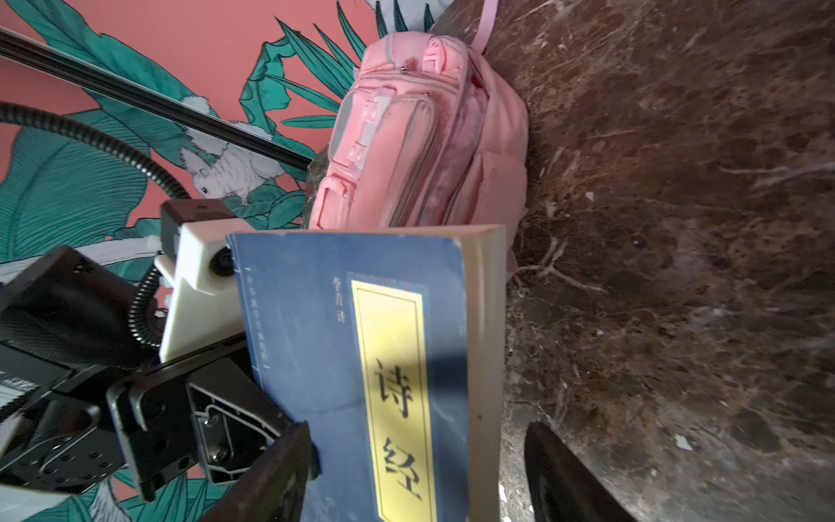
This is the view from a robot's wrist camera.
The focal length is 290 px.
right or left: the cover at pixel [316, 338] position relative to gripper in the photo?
left

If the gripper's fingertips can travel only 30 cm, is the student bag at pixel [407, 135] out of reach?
no

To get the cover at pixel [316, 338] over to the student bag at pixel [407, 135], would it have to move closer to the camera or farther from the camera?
farther

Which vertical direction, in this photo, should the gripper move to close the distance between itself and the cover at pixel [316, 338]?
up

